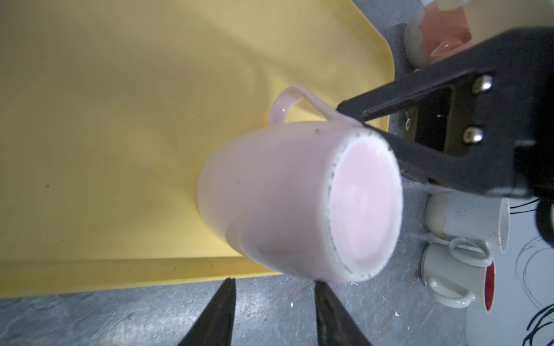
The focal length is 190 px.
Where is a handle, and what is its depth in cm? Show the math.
Pixel: (476, 261)
Edges: (469, 264), (472, 240)
Apparent size = √((472 − 469)² + (264 − 240)²) = 24 px
Physical size ≈ 3.7 cm
Distance from the camera = focal length × physical size / apparent size = 190 × 3.7 / 24 = 29.3 cm
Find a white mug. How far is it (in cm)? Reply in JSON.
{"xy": [468, 219], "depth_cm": 31.1}
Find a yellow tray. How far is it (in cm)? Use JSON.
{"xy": [133, 82], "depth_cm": 11.3}
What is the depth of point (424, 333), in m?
0.367
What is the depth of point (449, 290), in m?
0.315
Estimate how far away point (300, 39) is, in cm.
18.5
